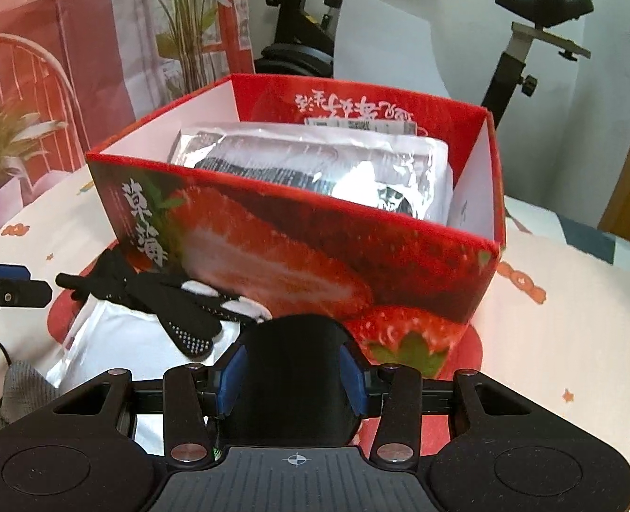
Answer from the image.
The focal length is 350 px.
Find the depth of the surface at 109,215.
Approximately 10.9in
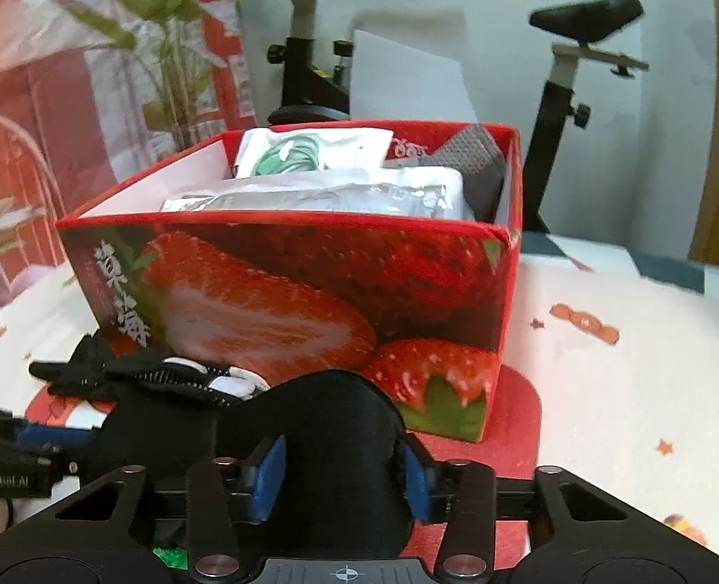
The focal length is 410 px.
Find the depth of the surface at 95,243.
Approximately 9.6in
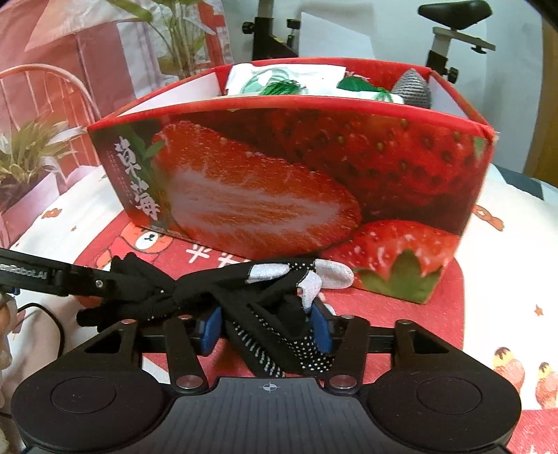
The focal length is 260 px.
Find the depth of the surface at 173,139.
Approximately 6.0in
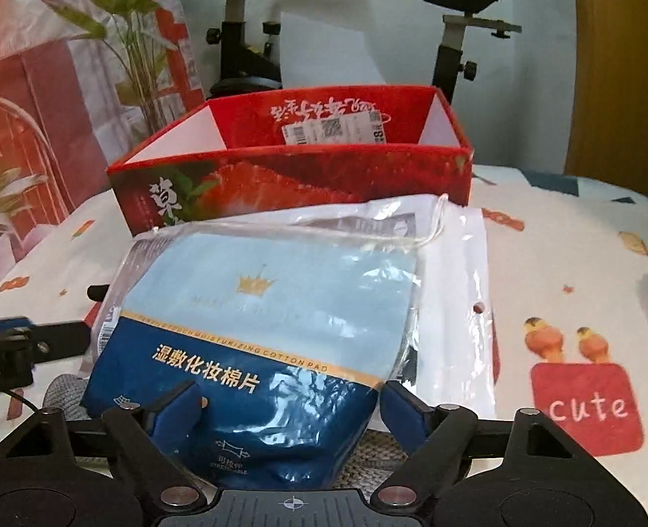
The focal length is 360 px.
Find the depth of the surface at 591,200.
Approximately 16.7in
